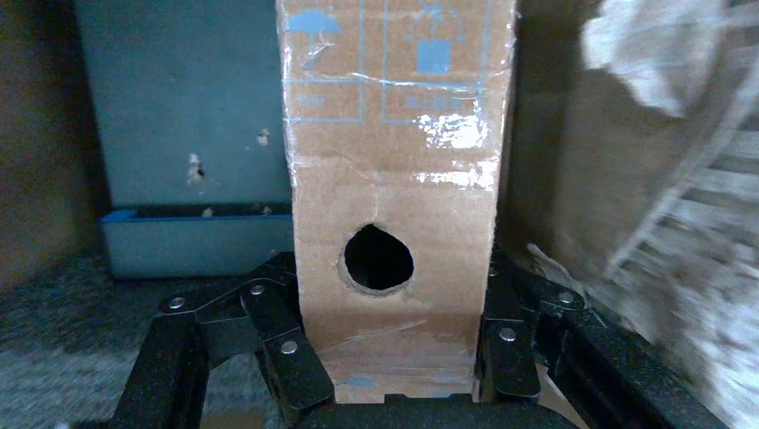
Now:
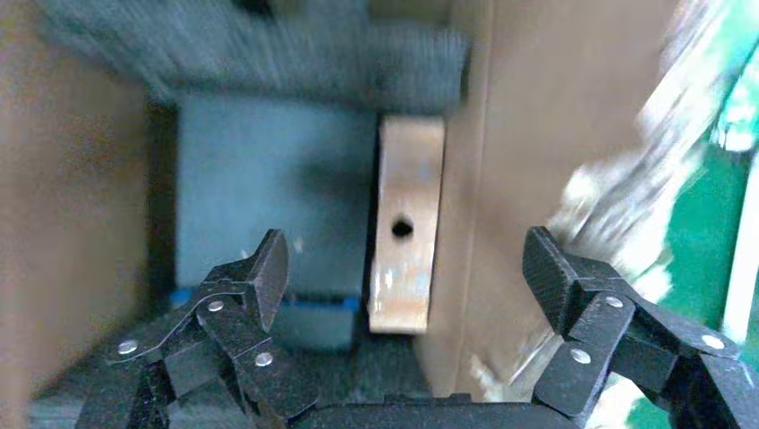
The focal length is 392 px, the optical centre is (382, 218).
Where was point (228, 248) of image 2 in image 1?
[177, 154]
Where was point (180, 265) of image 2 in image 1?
[119, 181]
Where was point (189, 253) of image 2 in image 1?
[127, 163]
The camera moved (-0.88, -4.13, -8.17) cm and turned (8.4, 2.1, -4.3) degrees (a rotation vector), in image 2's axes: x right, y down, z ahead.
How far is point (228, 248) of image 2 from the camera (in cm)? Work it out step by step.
Same point in image 1: (177, 154)
Lens distortion: small
Without the rotation = (177, 154) rotated by (-8.4, -2.1, 4.3) degrees = (165, 196)
Parallax in x = 165 - 228 = -63 px
Pixels from centre = 165 - 382 = -217 px
Depth = (focal length * move right - pixels from centre * move ahead) / parallax = (392 * (-0.88) - (-217) * (-8.17)) / (-63) = (-344.96 - 1772.89) / (-63) = -2117.85 / (-63) = 33.6 cm
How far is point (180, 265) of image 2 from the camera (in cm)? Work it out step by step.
Same point in image 1: (119, 181)
Lens distortion: small
Without the rotation = (119, 181) rotated by (-8.4, -2.1, 4.3) degrees = (101, 218)
Parallax in x = 101 - 180 = -79 px
Pixels from centre = 101 - 382 = -281 px
Depth = (focal length * move right - pixels from centre * move ahead) / parallax = (392 * (-0.88) - (-281) * (-8.17)) / (-79) = (-344.96 - 2295.77) / (-79) = -2640.73 / (-79) = 33.4 cm
